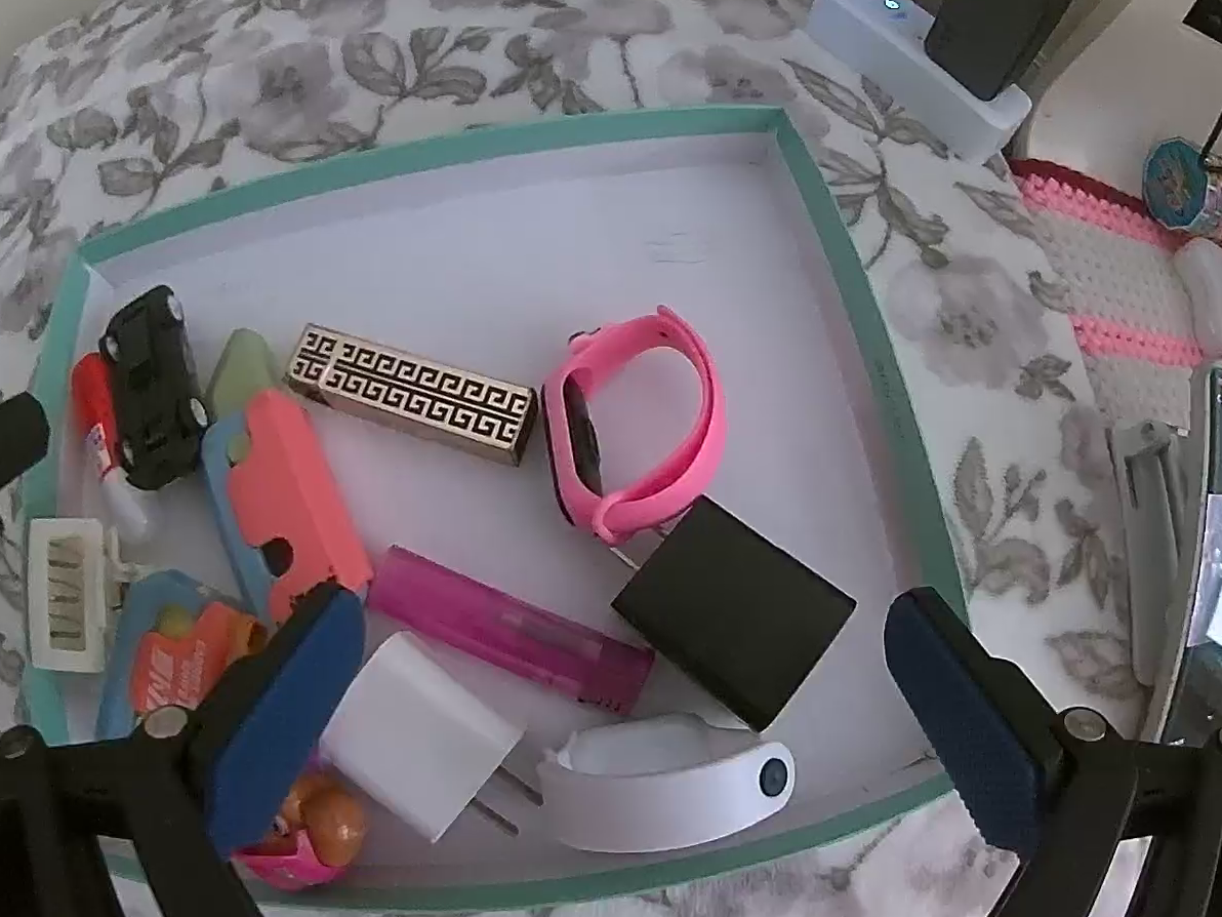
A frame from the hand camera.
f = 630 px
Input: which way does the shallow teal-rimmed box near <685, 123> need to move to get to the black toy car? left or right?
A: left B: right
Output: A
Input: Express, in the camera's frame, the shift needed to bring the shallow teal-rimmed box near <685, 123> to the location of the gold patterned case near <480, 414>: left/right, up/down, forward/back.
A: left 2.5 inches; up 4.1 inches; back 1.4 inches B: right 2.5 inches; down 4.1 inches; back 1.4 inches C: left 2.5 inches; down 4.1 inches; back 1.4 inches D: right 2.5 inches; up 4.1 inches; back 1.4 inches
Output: C
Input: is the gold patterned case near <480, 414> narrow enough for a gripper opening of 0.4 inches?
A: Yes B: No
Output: B
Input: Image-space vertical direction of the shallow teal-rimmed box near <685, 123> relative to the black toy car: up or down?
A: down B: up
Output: B
